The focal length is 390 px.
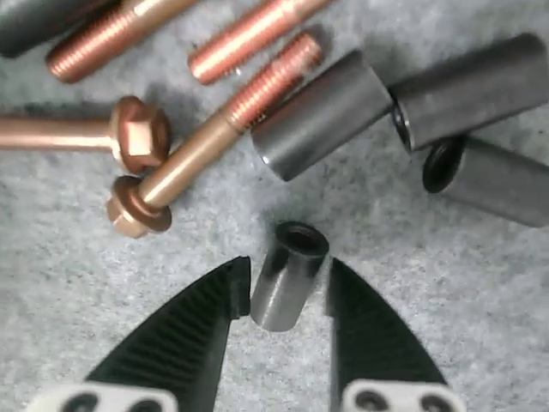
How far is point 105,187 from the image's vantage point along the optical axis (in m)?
0.123

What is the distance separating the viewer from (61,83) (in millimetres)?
108

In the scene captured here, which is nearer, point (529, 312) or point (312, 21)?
point (312, 21)

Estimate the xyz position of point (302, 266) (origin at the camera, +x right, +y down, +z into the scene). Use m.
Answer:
(0.006, 0.018, 0.113)

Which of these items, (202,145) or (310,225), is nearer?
(202,145)

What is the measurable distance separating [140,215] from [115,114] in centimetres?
2.9

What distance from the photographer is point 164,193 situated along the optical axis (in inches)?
4.34

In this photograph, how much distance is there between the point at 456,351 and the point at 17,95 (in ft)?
0.582

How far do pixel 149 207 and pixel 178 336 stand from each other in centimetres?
3.8

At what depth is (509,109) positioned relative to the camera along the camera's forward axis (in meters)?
0.093

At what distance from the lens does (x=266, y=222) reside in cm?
12.9

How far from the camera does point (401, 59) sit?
0.103 m

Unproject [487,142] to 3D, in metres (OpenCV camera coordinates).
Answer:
(0.055, -0.017, 0.104)

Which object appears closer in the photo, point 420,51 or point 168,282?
point 420,51

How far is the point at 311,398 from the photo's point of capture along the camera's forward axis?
0.571 feet

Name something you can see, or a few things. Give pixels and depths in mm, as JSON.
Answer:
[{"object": "short black sleeve", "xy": [287, 276], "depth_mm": 115}]

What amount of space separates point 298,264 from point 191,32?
69mm

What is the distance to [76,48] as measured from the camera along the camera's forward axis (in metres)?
0.095
